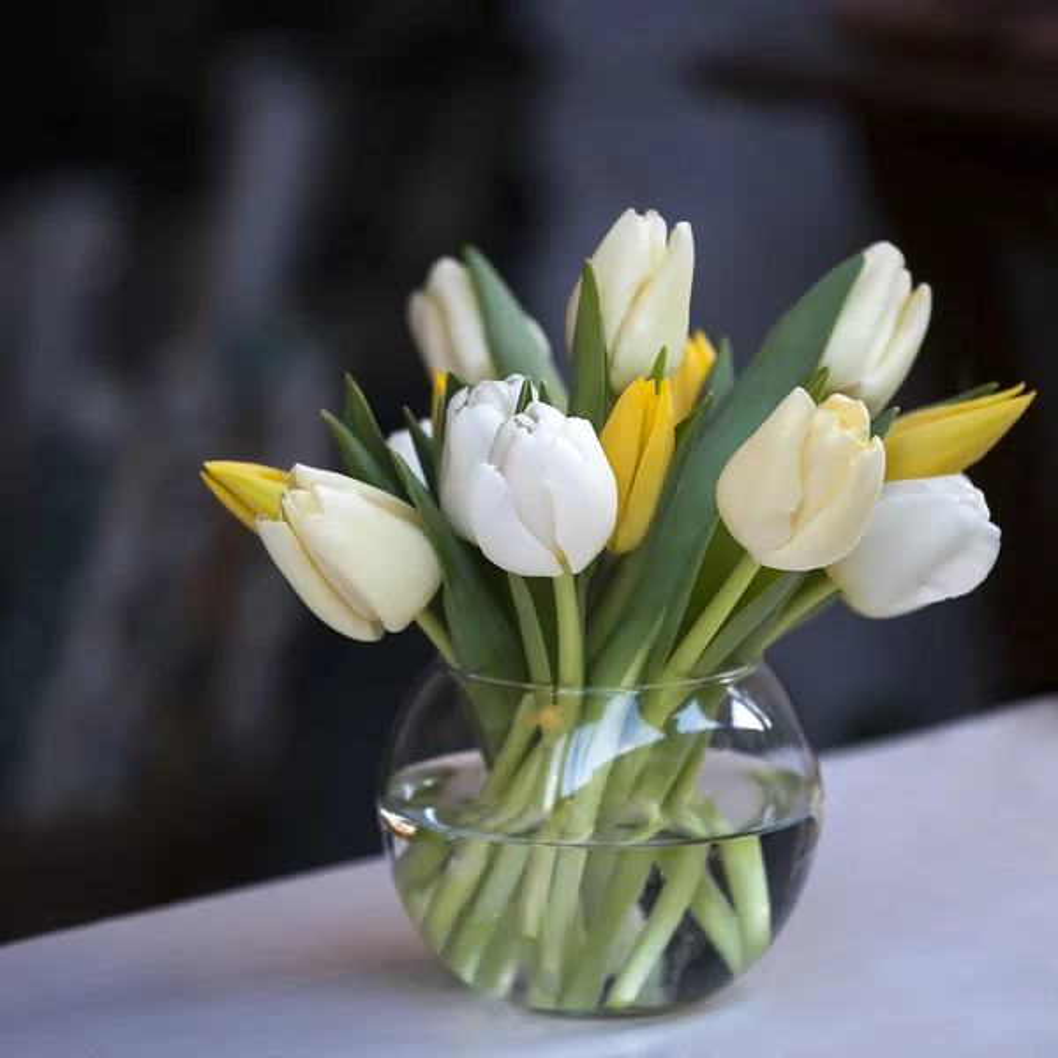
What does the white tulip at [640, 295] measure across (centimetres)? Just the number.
3.8

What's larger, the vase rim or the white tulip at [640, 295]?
vase rim

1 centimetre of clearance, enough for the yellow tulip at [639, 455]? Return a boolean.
False

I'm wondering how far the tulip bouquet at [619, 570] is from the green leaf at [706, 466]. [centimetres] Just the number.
4.4

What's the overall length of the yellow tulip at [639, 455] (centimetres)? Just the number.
5.3

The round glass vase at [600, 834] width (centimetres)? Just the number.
13.9

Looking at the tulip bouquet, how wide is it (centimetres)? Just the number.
26.3

